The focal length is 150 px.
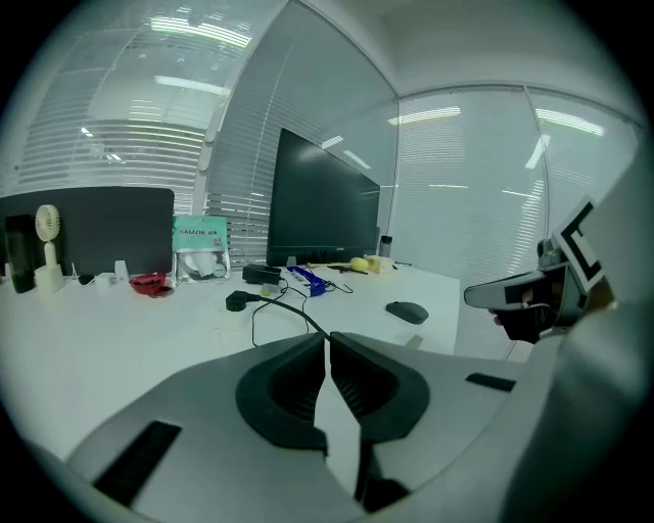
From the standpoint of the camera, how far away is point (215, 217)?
0.413 meters

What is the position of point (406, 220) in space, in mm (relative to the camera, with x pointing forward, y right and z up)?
(1125, 640, 313)

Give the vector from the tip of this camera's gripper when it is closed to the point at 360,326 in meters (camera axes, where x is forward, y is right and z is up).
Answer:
(0.182, 0.062, -0.081)

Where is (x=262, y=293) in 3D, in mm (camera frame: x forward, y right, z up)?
(363, -157, -85)

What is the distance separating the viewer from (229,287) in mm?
315

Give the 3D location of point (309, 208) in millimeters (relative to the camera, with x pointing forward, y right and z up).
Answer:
(476, -52, 162)

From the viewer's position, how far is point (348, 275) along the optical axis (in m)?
0.657

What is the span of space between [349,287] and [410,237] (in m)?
0.871

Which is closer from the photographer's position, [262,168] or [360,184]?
[262,168]

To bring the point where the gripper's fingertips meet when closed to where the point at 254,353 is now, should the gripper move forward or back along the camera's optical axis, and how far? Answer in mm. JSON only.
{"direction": "back", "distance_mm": 41}

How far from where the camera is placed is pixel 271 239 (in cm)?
40.7

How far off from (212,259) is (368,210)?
2.224 feet

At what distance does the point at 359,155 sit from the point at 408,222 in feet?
2.058

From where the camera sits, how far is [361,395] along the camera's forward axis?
7.0 centimetres

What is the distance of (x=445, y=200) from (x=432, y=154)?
396 millimetres

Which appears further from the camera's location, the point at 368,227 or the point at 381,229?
the point at 381,229

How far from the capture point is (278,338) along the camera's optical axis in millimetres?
225

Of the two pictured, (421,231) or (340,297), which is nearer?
(340,297)

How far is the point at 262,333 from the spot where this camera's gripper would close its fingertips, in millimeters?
179

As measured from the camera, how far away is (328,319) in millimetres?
306

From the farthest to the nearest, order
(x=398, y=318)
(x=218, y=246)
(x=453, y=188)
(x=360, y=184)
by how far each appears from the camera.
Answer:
(x=453, y=188), (x=360, y=184), (x=218, y=246), (x=398, y=318)

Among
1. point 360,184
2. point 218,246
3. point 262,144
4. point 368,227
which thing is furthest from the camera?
point 368,227

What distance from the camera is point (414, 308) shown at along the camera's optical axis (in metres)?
0.324

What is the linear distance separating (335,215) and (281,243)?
245 millimetres

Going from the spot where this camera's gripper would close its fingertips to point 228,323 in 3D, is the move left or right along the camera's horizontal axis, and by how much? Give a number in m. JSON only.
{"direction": "left", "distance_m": 0.169}

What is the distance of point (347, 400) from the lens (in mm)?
83

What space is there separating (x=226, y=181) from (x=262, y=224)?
196 mm
